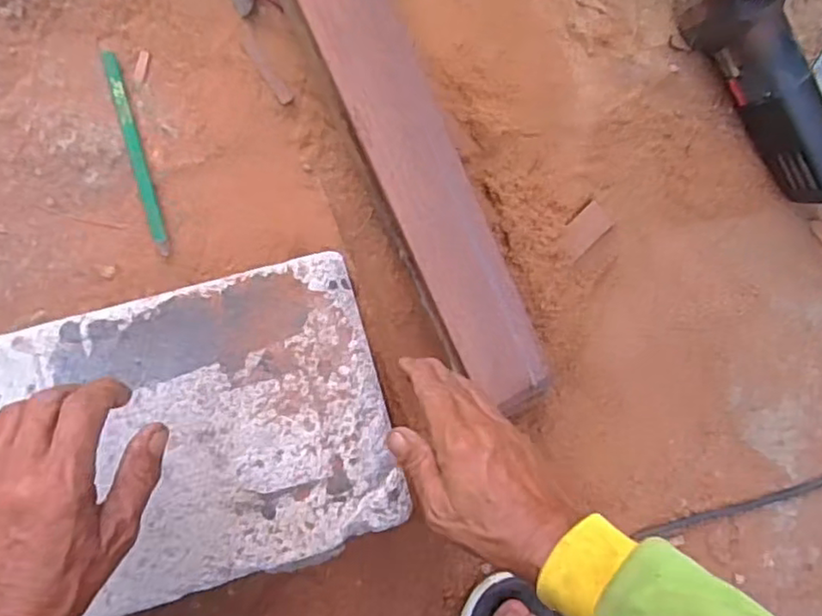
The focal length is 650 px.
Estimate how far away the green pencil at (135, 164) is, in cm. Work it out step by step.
Opposite edges: (107, 50), (165, 254)
Real size across the line of sight ≈ 17.1 cm
Size in the image = √((165 - 107)² + (254 - 50)²) = 212 px
Depth = focal length · real size / size in the image = 650 · 17.1 / 212 = 52.4 cm
